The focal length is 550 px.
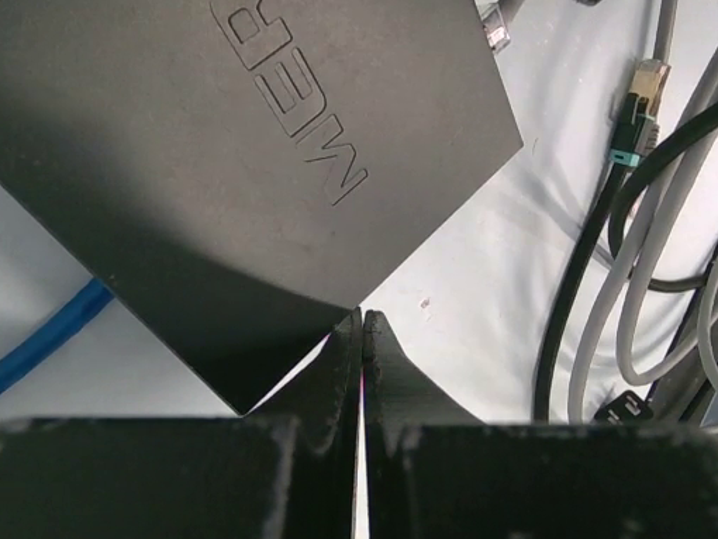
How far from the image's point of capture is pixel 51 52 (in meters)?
0.082

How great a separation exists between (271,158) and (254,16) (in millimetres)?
26

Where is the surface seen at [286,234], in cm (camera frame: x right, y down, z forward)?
(-1.5, -0.7, 11.7)

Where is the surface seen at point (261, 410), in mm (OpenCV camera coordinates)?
(-15, 22, 86)

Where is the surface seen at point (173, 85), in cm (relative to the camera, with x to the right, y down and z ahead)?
(-3.2, -3.2, 9.4)

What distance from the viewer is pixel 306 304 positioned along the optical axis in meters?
0.126

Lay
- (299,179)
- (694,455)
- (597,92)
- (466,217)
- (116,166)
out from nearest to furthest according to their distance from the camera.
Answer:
(694,455)
(116,166)
(299,179)
(466,217)
(597,92)

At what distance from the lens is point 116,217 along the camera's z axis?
95 millimetres

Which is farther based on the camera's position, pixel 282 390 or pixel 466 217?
pixel 466 217

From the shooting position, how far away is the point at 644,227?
190 millimetres

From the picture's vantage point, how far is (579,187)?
23.6cm

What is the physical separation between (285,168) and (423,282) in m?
0.094

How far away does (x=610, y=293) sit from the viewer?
0.205 m

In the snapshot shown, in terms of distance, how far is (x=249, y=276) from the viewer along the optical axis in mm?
115

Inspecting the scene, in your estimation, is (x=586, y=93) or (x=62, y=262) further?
(x=586, y=93)

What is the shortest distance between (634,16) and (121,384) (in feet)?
0.767

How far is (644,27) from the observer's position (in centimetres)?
22.8

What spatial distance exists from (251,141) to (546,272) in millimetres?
173

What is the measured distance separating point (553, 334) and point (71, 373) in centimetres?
20.0

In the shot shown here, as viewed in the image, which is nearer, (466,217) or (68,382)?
(68,382)

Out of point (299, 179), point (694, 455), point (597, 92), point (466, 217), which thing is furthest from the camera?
point (597, 92)

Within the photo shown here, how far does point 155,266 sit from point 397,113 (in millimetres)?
62

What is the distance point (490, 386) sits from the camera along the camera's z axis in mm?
242
